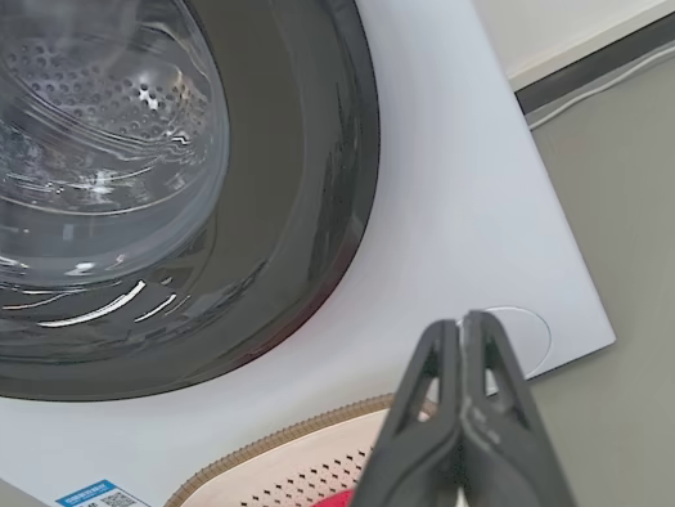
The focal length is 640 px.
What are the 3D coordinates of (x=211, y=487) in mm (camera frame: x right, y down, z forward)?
(-108, 206, 590)

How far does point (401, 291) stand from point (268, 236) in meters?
0.15

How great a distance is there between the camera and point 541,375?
613 millimetres

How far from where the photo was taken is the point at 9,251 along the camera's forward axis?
0.52 metres

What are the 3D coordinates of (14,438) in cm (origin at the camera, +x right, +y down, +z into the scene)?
(-30.3, 17.5, 66.1)

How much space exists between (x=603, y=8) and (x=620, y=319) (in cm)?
47.2

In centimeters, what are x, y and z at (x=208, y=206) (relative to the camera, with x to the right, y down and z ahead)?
(-8.7, -3.2, 45.6)

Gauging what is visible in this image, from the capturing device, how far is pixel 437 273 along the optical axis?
54.8cm

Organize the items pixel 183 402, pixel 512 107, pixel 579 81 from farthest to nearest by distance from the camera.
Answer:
pixel 579 81, pixel 183 402, pixel 512 107

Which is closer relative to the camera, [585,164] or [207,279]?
[207,279]

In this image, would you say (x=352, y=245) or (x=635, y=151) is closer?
(x=352, y=245)

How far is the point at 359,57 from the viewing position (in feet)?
1.25

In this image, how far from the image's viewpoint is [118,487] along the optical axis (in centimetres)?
72.3

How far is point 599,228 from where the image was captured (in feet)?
2.27

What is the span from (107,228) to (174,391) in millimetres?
161

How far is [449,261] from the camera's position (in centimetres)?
54.0

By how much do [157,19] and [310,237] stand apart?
172 mm

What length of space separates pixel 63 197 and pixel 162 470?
0.34 meters

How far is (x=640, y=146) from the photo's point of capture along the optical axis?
73.9cm

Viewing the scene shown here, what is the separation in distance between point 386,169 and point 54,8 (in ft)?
0.78

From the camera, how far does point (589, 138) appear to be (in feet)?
2.62

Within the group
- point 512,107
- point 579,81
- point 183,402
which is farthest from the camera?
point 579,81

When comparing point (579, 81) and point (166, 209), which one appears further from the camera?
point (579, 81)
